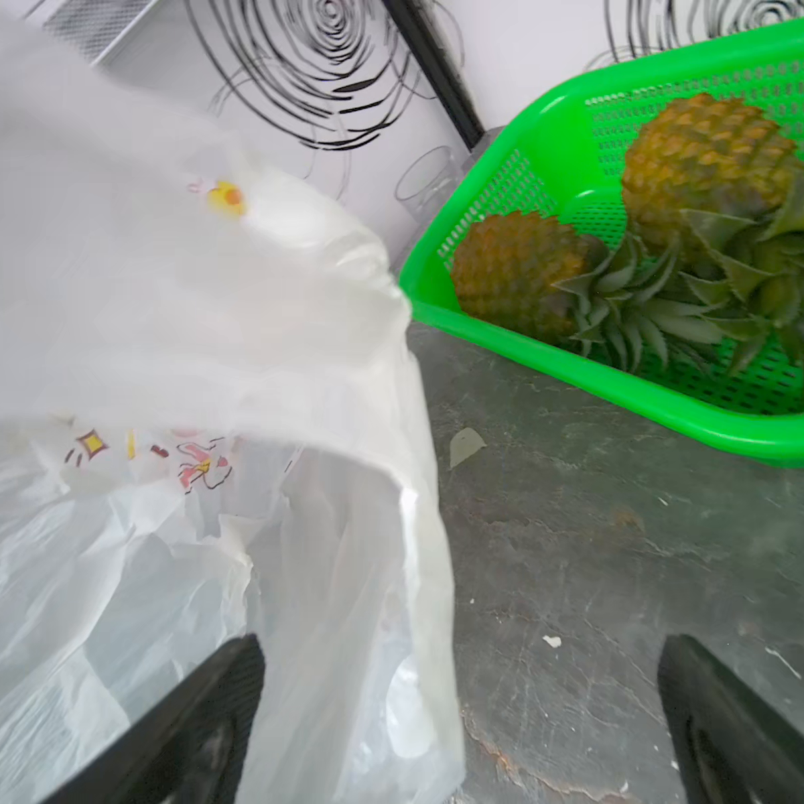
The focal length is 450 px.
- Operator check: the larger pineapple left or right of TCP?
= right
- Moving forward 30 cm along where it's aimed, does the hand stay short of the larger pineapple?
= No
